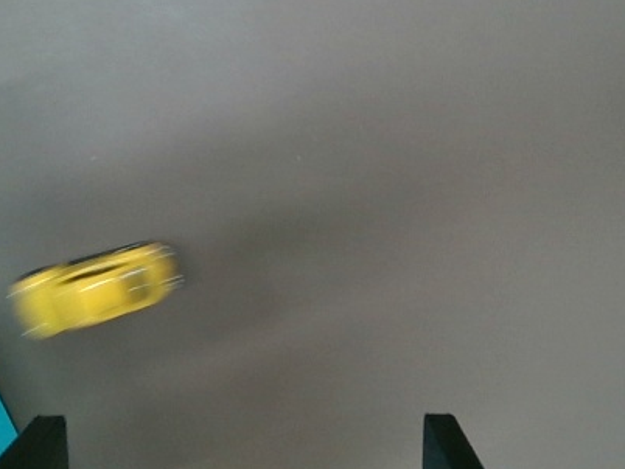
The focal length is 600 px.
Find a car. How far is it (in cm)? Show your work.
Position in the image: (94, 289)
Edges: (14, 311), (178, 267)
Size in the image = √((178 - 14)² + (311 - 267)²) = 170 px
Physical size ≈ 12.3 cm
Depth = focal length × physical size / size in the image = 600 × 12.3 / 170 = 43.4 cm
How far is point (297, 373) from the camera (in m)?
0.482
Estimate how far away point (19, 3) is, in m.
0.390
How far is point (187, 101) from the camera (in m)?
0.421
